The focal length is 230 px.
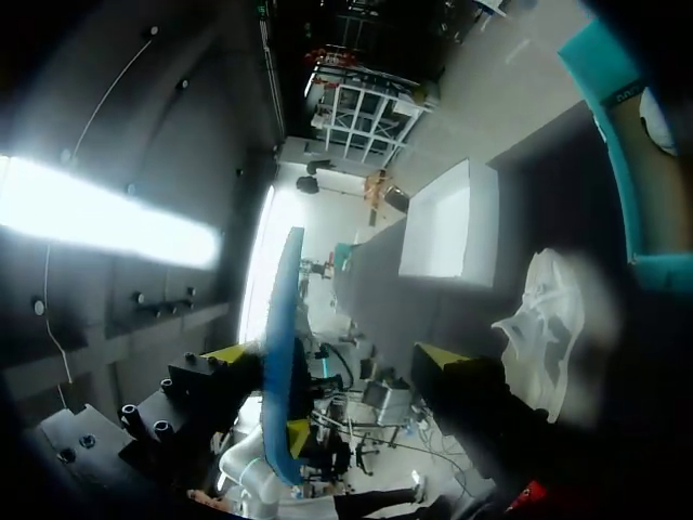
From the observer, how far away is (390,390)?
1.802 m

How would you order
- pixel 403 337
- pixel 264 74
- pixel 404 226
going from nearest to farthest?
1. pixel 403 337
2. pixel 404 226
3. pixel 264 74

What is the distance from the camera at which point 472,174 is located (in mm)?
425

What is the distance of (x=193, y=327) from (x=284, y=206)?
3.089 metres

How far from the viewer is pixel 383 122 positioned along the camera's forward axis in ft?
12.084

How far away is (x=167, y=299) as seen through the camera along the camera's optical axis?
2.803m

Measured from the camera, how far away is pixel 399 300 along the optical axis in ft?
3.243

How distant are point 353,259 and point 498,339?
7.125ft

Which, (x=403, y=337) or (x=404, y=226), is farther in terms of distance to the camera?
(x=404, y=226)

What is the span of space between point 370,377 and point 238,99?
174.02 inches

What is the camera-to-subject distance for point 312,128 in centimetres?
468.8

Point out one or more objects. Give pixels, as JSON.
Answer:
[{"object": "insole", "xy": [284, 359]}]

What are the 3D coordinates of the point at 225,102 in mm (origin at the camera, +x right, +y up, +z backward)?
(-1747, 2482, -2566)

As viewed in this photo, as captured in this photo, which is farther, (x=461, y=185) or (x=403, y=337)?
(x=403, y=337)

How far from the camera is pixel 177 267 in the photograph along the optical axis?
2.931m

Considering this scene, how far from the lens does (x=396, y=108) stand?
2.775 metres

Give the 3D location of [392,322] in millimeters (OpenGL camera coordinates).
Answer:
(244, -270, -1002)

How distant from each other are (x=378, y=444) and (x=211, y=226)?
4.375 meters
